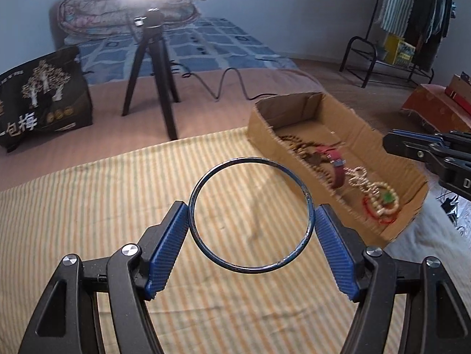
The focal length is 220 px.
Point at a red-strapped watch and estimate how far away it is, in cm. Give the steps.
Pixel: (332, 154)
Edges: (325, 145), (342, 185)
Size in the image = sqrt((342 - 325)^2 + (185 - 145)^2) = 43 px
Real size ≈ 5.4 cm
Distance from the camera = focal length * real size / size in the image = 220 * 5.4 / 43 = 27.6 cm
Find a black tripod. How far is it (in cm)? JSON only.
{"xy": [151, 24], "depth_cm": 25.9}
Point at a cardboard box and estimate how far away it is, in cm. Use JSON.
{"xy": [312, 116], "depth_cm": 41.8}
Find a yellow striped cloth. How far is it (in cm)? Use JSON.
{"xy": [230, 331], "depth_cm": 15.0}
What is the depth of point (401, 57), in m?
1.674
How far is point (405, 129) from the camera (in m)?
1.237
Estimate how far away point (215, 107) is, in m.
0.420
